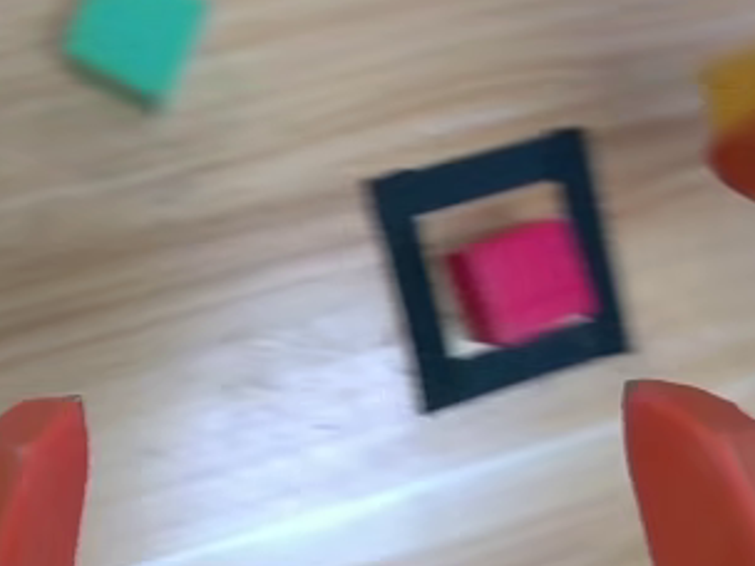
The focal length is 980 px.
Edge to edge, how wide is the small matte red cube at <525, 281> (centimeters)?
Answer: ~5.3 cm
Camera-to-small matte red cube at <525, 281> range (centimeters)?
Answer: ~38.1 cm
